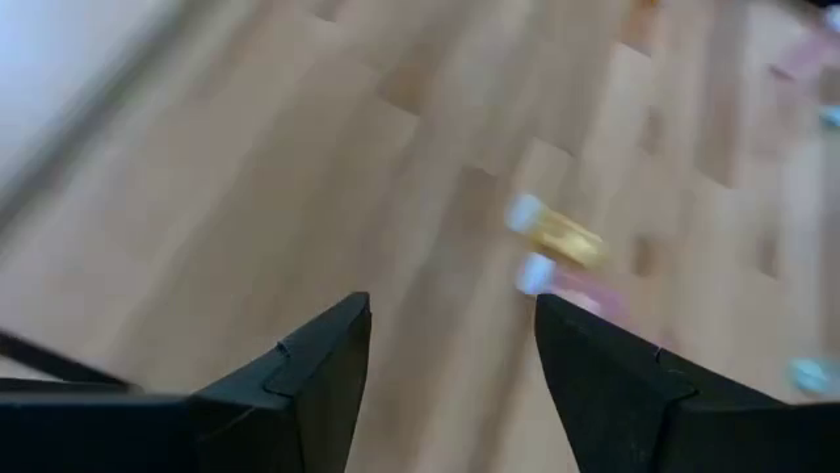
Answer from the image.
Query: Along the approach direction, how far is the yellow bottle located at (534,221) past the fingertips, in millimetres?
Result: 198
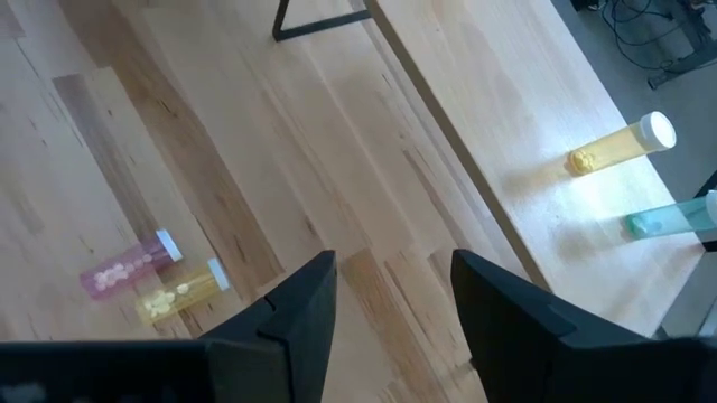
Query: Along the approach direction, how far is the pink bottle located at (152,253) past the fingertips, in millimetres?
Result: 151
